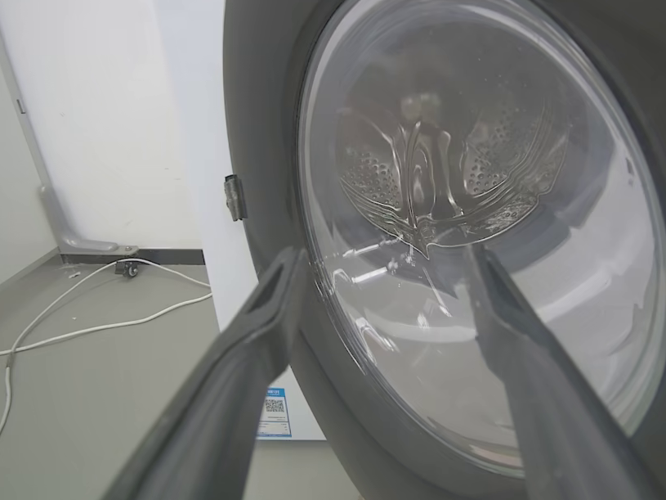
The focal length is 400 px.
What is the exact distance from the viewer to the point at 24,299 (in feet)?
3.743

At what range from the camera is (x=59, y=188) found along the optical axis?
1163mm

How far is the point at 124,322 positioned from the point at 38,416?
0.268m

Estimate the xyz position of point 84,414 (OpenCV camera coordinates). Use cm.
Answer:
(-44.4, 29.6, 79.4)

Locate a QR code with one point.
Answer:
(273, 406)

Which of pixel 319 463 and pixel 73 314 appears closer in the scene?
pixel 319 463

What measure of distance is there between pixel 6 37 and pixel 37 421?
2.782 ft

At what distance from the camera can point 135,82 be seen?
99.1 cm

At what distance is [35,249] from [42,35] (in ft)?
1.747

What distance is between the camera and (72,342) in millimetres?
980

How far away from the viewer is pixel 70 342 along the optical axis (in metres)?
0.980

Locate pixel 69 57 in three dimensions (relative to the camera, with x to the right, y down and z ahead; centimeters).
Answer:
(-60.5, -44.5, 98.4)

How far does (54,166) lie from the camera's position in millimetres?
1132

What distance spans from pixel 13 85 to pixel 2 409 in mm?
734

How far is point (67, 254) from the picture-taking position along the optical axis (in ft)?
4.048

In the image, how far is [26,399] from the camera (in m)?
0.836

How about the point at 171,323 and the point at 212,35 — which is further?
the point at 171,323

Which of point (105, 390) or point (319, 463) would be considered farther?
point (105, 390)
